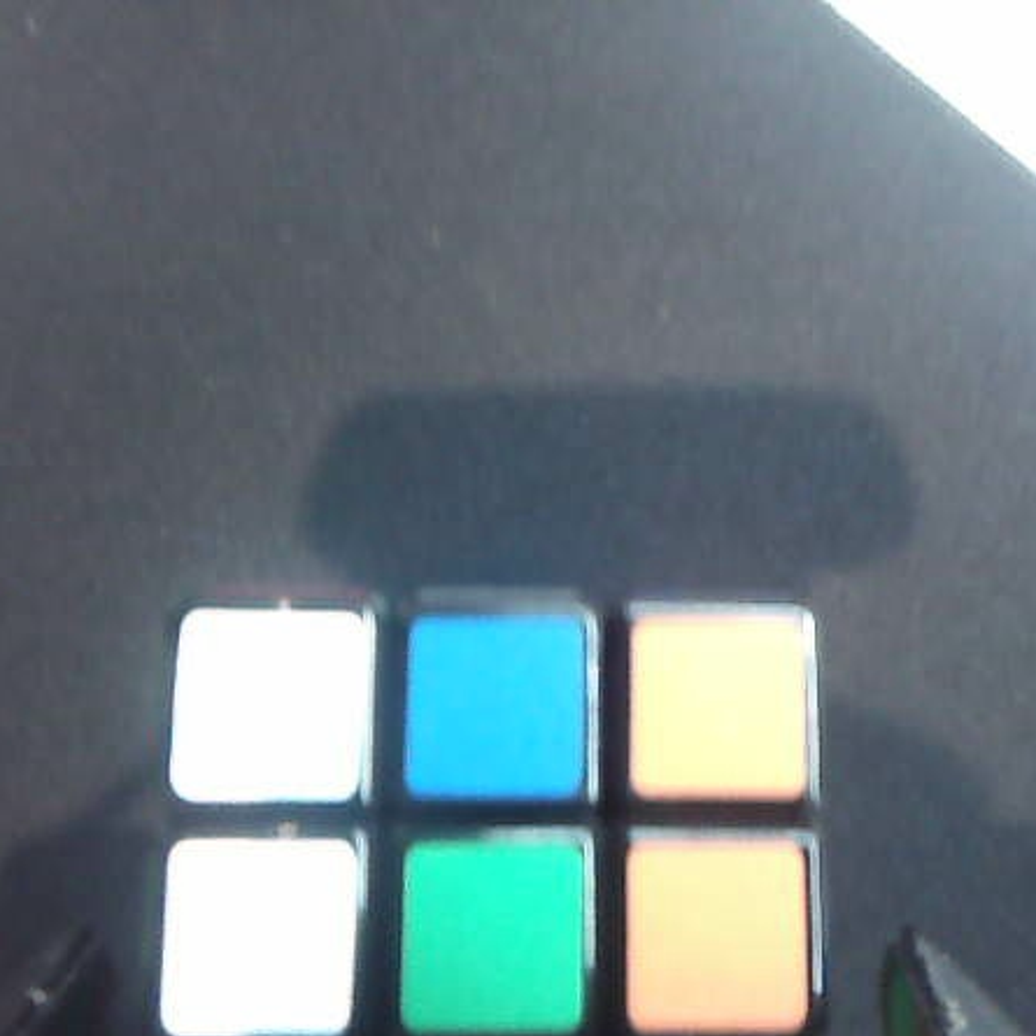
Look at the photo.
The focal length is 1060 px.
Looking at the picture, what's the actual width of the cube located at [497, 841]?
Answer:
1.6 cm
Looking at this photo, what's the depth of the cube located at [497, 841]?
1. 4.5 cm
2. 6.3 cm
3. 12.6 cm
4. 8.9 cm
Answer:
4
